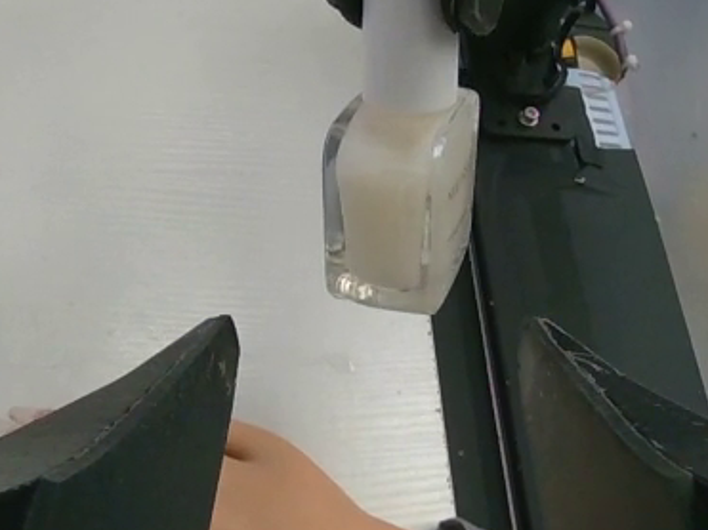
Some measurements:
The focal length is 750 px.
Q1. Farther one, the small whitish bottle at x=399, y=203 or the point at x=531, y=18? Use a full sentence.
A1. Between the point at x=531, y=18 and the small whitish bottle at x=399, y=203, the one that lies farther from the camera is the point at x=531, y=18.

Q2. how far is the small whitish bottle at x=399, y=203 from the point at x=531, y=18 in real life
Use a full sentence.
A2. The distance from the point at x=531, y=18 to the small whitish bottle at x=399, y=203 is 40.3 cm.

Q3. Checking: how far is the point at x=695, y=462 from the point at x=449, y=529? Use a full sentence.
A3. The actual distance between the point at x=695, y=462 and the point at x=449, y=529 is close to 30.0 cm.

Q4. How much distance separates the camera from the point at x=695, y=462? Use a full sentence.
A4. Seen from the camera, the point at x=695, y=462 lies at a depth of 8.1 cm.

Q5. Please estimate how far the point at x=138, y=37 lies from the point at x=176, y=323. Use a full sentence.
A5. The point at x=176, y=323 lies at a distance from the point at x=138, y=37 of about 19.7 cm.

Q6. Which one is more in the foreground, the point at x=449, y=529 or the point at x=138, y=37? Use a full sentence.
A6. For the point at x=449, y=529 versus the point at x=138, y=37, closer to the camera is the point at x=449, y=529.

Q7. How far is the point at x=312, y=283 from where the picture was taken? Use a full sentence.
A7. The range from the camera to the point at x=312, y=283 is 42.4 cm.

